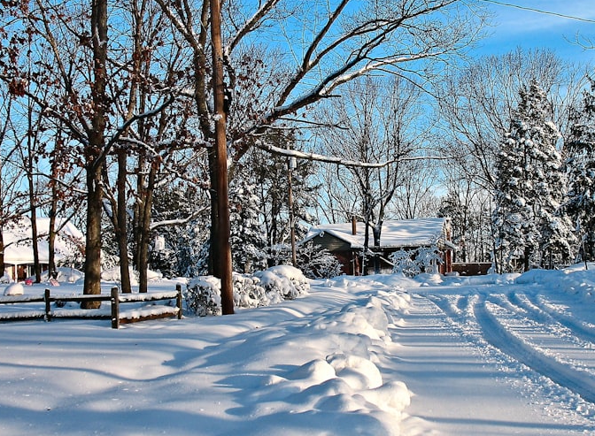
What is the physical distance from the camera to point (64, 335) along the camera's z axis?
31.8 feet

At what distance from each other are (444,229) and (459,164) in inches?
369

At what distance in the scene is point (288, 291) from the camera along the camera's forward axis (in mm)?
18208

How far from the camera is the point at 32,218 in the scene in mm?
34869

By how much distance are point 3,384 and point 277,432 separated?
3.28 metres

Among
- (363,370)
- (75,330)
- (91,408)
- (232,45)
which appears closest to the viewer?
(91,408)

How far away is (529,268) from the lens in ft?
132

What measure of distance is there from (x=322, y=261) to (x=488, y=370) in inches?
1335

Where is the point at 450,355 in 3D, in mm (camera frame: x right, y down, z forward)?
(2284, 2066, 8427)

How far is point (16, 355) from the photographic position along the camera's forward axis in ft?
25.1

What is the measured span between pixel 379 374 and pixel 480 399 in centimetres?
127

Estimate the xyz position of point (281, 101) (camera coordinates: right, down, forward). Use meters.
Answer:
(-0.41, -3.00, 15.19)

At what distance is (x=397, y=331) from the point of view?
11.6 metres

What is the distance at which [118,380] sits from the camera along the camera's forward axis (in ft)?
21.4

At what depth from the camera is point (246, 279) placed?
15744 millimetres

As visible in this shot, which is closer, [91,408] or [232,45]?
[91,408]

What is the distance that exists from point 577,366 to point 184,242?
3861 centimetres

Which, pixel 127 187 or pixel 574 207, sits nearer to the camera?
pixel 127 187

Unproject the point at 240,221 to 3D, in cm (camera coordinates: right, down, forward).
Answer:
(-379, 27, 3902)

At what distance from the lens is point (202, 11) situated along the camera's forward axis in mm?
17031

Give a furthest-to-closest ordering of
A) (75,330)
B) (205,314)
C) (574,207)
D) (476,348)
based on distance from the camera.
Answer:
(574,207) → (205,314) → (75,330) → (476,348)

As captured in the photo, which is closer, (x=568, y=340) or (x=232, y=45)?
(x=568, y=340)

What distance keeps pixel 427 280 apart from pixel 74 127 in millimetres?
23567
